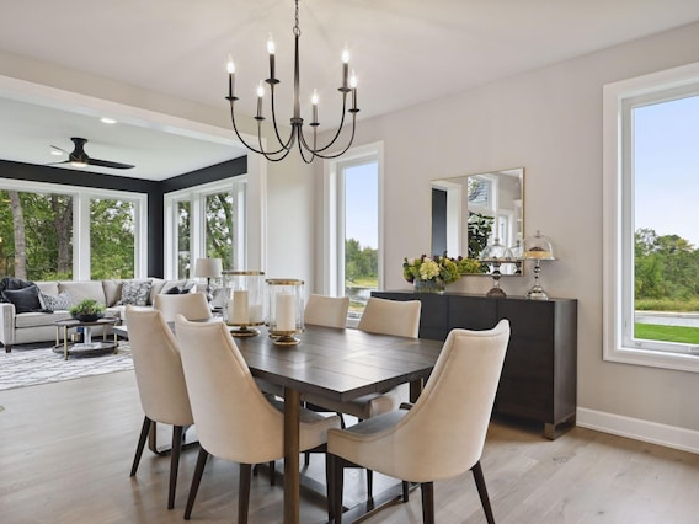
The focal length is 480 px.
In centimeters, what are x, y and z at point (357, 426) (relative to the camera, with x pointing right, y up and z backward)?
(3, -70, -203)

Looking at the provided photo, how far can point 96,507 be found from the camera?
2.19 m

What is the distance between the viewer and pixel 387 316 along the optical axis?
2.95 metres

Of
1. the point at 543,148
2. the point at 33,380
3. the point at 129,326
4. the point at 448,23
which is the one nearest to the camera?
the point at 129,326

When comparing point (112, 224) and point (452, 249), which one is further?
point (112, 224)

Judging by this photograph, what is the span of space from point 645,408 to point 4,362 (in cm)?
621

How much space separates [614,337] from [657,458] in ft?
2.50

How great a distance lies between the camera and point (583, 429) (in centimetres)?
332

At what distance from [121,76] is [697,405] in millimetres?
4647

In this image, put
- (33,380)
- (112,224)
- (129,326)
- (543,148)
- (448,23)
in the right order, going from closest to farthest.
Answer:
1. (129,326)
2. (448,23)
3. (543,148)
4. (33,380)
5. (112,224)

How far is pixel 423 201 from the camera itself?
14.4ft

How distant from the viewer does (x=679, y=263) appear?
3.18 metres

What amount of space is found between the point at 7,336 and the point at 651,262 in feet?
22.8

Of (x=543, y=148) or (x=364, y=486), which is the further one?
(x=543, y=148)

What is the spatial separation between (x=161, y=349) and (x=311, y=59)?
2308 millimetres

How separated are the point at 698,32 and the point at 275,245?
3.78 m

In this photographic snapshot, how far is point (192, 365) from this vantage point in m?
1.88

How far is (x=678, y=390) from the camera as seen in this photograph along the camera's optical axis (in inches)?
119

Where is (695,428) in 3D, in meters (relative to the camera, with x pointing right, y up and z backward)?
(2.12, -1.02, -2.96)

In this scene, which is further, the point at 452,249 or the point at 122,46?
the point at 452,249

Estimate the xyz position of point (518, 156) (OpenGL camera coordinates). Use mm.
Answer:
(1323, 824, -3749)

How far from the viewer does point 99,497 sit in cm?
229

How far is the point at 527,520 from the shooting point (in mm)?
2128
